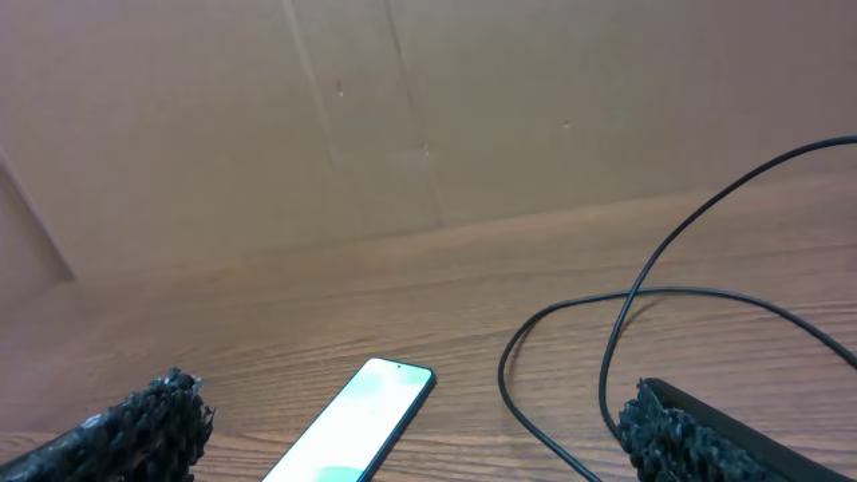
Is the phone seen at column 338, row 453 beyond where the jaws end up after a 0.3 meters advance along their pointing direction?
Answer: no
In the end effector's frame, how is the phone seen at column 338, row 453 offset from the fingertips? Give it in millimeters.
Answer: Go 64 millimeters to the left, 203 millimeters down and 150 millimeters forward.
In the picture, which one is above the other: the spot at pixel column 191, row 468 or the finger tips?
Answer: The finger tips appear above the spot at pixel column 191, row 468 in the picture.
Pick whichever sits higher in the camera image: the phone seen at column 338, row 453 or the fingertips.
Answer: In the camera image, the fingertips appear higher than the phone seen at column 338, row 453.
